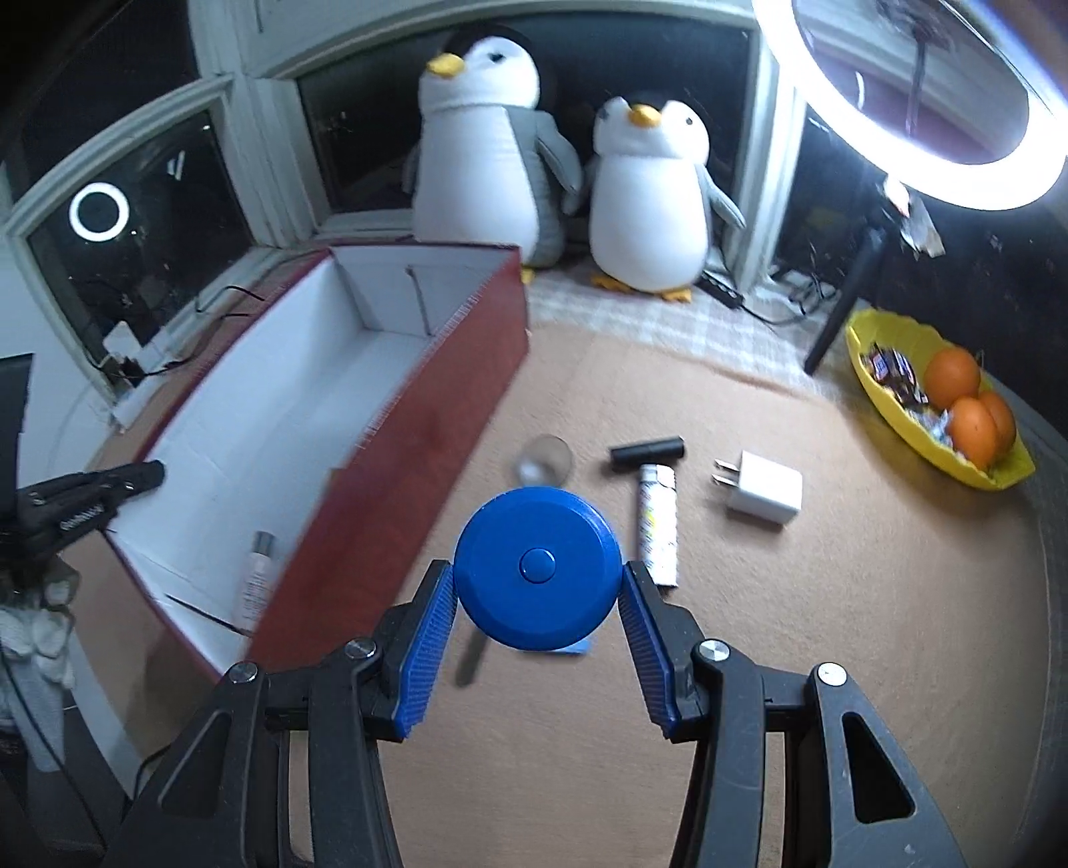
Assuming the blue disc at (535, 565) and the white charger plug at (765, 486) were identical in real size, which would cover fewer pixels, the blue disc at (535, 565) or the white charger plug at (765, 486)?
the white charger plug
Suppose a depth sensor read the white charger plug at (765, 486) as exactly as far away as the blue disc at (535, 565), and the reading for the blue disc at (535, 565) was accurate. Was the reading for the white charger plug at (765, 486) too high or too low?
too low
Loading items starting from the right side of the image, is the white charger plug at (765, 486) loaded before or after the blue disc at (535, 565)?
before
After rotating the photo 90 degrees clockwise, is the white charger plug at (765, 486) higher or lower than the blue disc at (535, 565)?
lower
